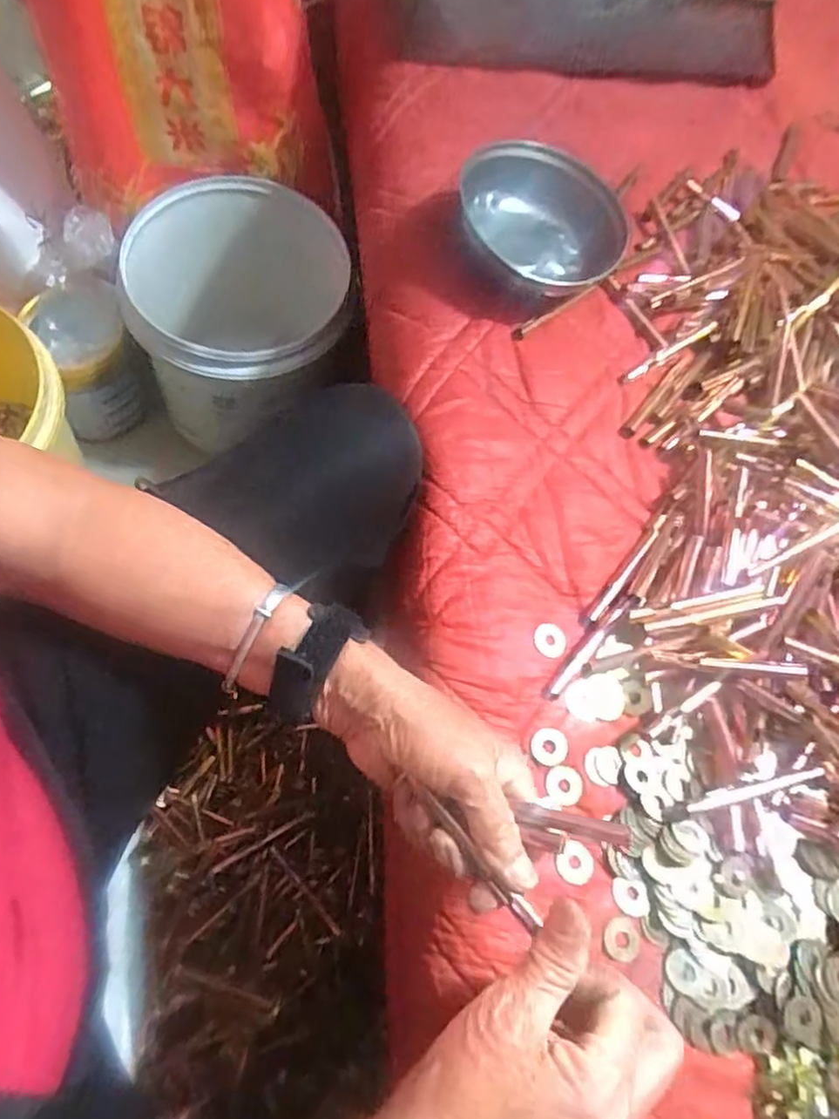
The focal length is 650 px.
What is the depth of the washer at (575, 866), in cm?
38.0
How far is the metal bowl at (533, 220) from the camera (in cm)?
53.2
